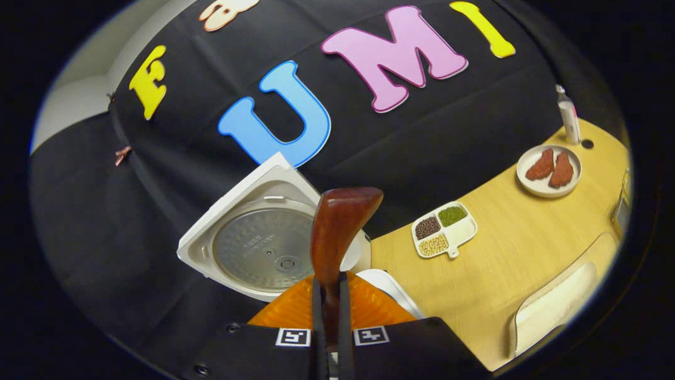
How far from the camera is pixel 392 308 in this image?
8.6 centimetres

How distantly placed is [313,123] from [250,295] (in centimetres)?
49.9

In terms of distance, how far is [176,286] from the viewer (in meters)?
0.62

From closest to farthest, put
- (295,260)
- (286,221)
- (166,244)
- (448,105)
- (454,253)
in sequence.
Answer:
(286,221) < (295,260) < (454,253) < (448,105) < (166,244)

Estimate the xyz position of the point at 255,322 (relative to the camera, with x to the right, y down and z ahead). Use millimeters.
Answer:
(-37, 71, 69)

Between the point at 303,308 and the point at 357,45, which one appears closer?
the point at 303,308

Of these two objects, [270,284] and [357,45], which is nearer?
[270,284]

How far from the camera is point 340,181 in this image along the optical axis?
618 millimetres

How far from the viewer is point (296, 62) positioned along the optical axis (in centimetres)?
45.4

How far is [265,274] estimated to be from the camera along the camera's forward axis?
27.6cm

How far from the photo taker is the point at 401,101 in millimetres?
484

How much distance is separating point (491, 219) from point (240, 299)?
96.2cm

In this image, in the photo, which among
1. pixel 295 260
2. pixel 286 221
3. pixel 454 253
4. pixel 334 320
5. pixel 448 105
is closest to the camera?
pixel 334 320

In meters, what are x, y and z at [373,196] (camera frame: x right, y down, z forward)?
(0.017, 0.004, 0.097)

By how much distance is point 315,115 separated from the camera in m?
0.53

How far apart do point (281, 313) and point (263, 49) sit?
676 millimetres

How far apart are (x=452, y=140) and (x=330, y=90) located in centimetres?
38.8

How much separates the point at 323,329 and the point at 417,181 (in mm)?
590

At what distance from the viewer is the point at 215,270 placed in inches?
9.45

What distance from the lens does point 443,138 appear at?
514 millimetres

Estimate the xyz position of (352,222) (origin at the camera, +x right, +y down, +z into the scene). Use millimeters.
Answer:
(7, 18, 96)

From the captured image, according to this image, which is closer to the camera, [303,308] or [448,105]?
[303,308]

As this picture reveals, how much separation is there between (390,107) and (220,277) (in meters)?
0.58
